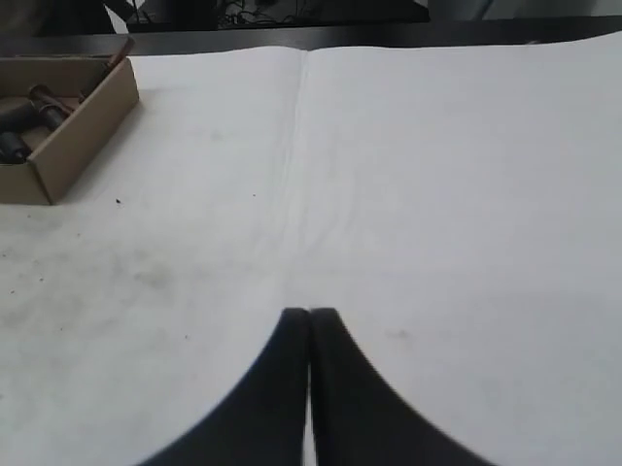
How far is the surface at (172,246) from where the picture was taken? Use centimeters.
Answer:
29.3 cm
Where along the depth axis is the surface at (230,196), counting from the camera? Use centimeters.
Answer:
32.3 cm
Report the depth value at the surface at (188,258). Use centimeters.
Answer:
28.4 cm
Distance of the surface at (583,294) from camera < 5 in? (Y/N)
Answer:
N
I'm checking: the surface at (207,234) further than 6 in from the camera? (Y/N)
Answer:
Y
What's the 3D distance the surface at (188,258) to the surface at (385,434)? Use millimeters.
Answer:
232 mm
